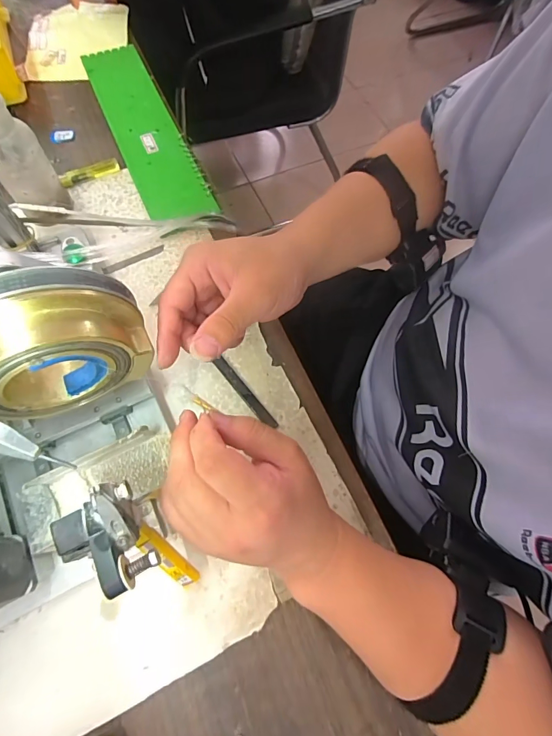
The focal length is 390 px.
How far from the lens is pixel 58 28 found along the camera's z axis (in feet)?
1.80

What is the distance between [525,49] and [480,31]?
202.4cm

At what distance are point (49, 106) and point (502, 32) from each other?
5.435 feet

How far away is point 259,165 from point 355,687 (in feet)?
6.24

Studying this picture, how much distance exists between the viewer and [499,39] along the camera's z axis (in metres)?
1.38

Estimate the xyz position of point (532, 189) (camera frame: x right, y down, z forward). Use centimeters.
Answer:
(17.3, -12.2, 26.6)

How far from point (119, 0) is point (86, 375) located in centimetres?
69.1

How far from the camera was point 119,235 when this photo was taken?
0.45 meters

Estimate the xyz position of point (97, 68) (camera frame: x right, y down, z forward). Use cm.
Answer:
(-25.8, -43.2, 53.0)

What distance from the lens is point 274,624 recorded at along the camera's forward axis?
32.7 cm

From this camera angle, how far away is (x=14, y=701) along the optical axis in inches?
11.57

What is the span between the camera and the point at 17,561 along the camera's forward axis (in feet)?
0.88

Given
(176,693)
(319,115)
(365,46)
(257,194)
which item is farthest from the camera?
(365,46)

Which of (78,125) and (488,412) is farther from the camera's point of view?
(78,125)

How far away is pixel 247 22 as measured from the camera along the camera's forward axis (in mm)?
731

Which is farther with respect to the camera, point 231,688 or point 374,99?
point 374,99

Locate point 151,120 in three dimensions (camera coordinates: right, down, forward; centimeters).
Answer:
(-16.9, -33.4, 50.1)

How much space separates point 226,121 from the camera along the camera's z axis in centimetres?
86.4

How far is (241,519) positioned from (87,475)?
18.2cm

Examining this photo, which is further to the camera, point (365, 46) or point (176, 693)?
point (365, 46)

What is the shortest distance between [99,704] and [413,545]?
32.1 cm

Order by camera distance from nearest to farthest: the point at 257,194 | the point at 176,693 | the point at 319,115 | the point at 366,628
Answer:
the point at 366,628 < the point at 176,693 < the point at 319,115 < the point at 257,194

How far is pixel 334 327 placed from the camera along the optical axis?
0.49 meters
